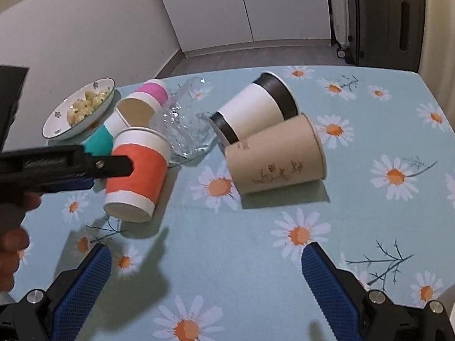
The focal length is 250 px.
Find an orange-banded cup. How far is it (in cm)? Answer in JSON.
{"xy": [131, 197], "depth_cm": 23.5}
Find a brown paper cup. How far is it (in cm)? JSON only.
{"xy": [282, 155], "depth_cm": 20.7}
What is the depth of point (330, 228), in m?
0.205
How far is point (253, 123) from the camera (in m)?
0.256
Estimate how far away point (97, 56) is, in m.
0.920
